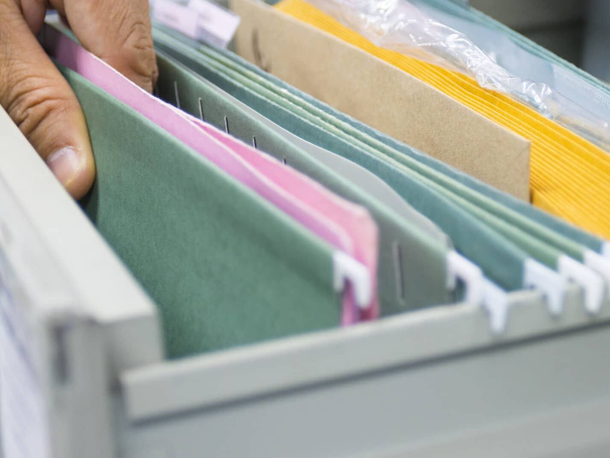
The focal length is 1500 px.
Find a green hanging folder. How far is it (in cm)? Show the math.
Pixel: (397, 167)
Edge pixels: (153, 30), (596, 286)
Span in the image = √((596 − 153)² + (286 − 30)²) = 512 px
Actual span ≈ 28.2 cm
Depth = focal length × actual span ÷ span in the image = 1500 × 28.2 ÷ 512 = 82.6 cm
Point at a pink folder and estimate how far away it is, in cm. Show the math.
Pixel: (247, 171)
Edge pixels: (50, 30), (375, 263)
Span in the image = √((375 − 50)² + (263 − 30)²) = 400 px
Actual span ≈ 20.8 cm
Depth = focal length × actual span ÷ span in the image = 1500 × 20.8 ÷ 400 = 78.0 cm
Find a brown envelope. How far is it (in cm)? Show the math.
Pixel: (380, 94)
Edge pixels: (229, 4), (526, 175)
Span in the image = √((526 − 229)² + (175 − 4)²) = 343 px
Actual span ≈ 22.4 cm
Depth = focal length × actual span ÷ span in the image = 1500 × 22.4 ÷ 343 = 98.0 cm
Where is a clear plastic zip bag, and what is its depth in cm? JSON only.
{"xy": [436, 45], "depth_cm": 103.8}
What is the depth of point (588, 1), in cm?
134.2
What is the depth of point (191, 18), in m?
1.156
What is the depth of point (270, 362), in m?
0.682
